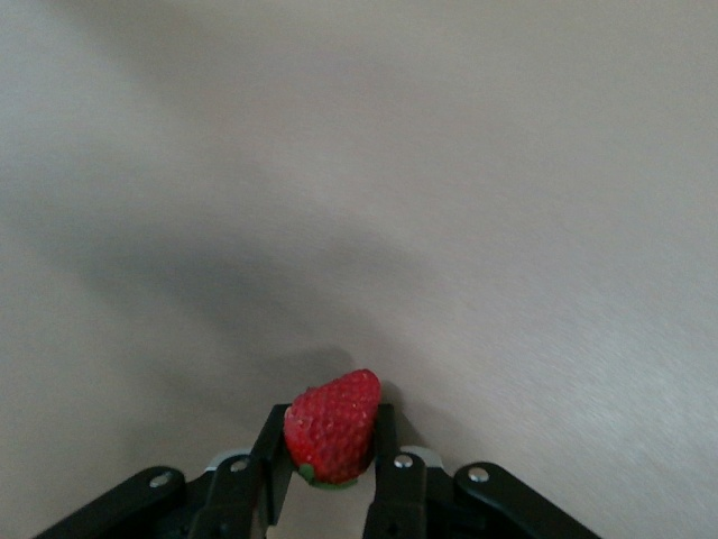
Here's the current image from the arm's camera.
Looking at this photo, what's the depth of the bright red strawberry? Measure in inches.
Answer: 5.2
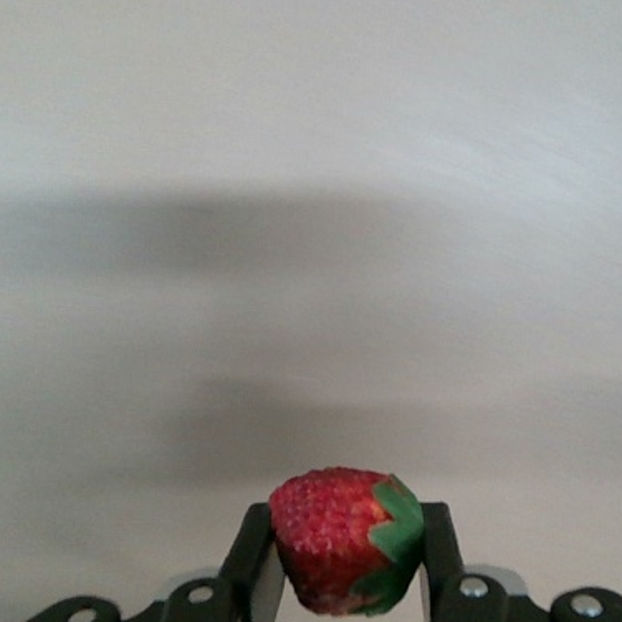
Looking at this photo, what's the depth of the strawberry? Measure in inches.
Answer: 5.3
